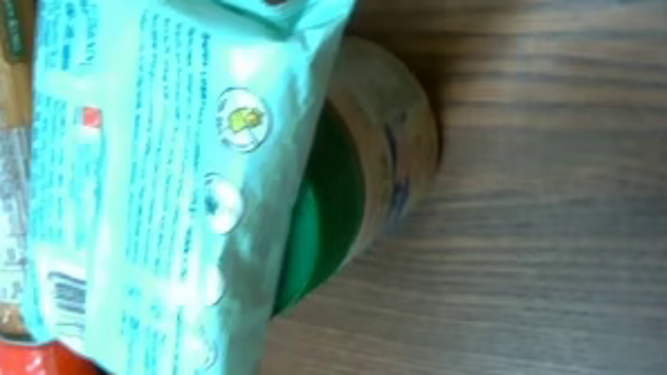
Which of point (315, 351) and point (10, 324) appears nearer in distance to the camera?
point (315, 351)

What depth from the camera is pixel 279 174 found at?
14.7cm

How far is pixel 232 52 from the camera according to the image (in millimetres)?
134

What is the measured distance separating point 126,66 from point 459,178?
125mm

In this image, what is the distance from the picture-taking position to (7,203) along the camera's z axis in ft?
1.016

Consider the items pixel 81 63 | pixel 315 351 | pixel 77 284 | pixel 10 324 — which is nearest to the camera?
pixel 81 63

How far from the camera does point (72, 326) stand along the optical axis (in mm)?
191

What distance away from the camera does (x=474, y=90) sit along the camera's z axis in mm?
227

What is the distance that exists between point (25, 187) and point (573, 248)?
222 millimetres

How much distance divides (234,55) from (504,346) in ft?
0.519

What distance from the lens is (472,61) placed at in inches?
8.85

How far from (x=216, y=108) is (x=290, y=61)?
0.059 feet

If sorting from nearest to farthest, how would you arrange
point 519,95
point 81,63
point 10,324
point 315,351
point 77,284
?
1. point 81,63
2. point 77,284
3. point 519,95
4. point 315,351
5. point 10,324

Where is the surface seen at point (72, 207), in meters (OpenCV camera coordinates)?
(-0.063, 0.005, 0.174)

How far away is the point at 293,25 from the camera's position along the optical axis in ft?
0.437

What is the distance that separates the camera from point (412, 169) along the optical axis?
21.4 centimetres

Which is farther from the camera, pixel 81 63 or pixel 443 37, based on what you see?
pixel 443 37

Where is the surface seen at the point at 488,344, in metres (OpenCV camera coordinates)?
(0.052, 0.053, 0.252)

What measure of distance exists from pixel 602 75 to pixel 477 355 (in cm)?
10.4

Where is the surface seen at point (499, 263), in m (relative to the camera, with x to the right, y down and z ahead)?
(0.054, 0.024, 0.241)

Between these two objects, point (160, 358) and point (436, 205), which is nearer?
point (160, 358)

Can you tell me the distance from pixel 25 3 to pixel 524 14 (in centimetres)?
20.3

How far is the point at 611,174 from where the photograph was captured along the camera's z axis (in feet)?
0.709
